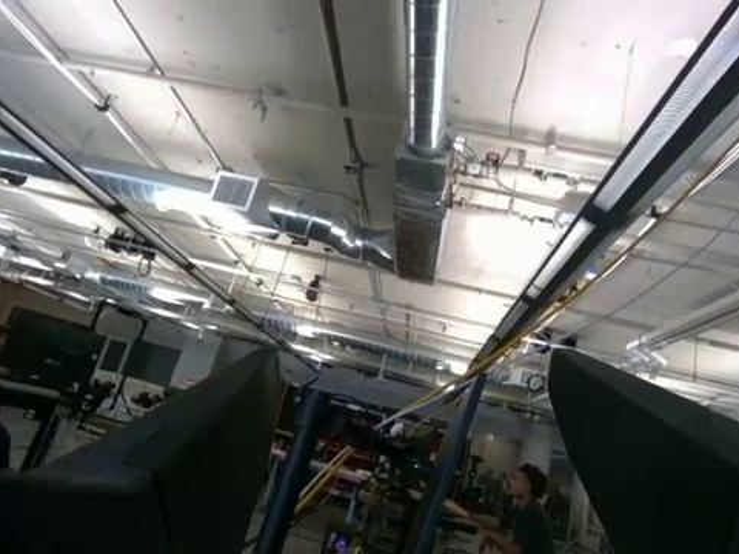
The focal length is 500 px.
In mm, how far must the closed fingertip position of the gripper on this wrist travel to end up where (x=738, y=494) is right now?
61

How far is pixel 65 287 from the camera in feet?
15.708

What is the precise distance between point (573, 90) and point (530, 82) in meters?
0.190

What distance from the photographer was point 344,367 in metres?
4.832

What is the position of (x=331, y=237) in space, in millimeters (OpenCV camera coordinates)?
(-272, -283, 3617)

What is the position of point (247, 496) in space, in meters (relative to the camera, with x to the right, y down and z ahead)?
(-0.021, 0.037, 0.084)

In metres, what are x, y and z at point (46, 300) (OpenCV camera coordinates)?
(-3.058, 0.227, 4.706)

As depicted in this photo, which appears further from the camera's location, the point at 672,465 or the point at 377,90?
the point at 377,90

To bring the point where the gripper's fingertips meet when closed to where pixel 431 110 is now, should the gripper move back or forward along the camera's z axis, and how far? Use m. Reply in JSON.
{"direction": "forward", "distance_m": 2.012}

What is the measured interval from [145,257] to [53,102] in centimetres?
170.9

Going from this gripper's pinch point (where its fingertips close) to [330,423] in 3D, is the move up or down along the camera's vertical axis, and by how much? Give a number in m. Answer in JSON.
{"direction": "down", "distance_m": 0.257}

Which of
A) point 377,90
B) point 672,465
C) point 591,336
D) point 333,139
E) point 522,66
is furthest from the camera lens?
point 591,336

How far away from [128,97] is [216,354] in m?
2.359

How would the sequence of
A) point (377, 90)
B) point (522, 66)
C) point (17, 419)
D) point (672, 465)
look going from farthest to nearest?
point (17, 419), point (377, 90), point (522, 66), point (672, 465)

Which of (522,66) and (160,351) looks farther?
(160,351)

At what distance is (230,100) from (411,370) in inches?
117.04

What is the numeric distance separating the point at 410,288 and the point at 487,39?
2.615 metres

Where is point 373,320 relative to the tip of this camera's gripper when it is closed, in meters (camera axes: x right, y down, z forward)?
(0.028, 0.416, 4.856)

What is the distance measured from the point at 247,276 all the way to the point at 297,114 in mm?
2319

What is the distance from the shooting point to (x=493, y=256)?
3.529 m

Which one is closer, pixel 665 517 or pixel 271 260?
pixel 665 517

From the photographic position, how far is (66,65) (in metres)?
3.033

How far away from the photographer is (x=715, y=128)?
1298 millimetres

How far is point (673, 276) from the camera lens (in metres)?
3.264

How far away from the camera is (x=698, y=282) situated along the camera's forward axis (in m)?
3.244

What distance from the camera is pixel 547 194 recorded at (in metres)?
2.830

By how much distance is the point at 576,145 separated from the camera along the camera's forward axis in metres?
2.484
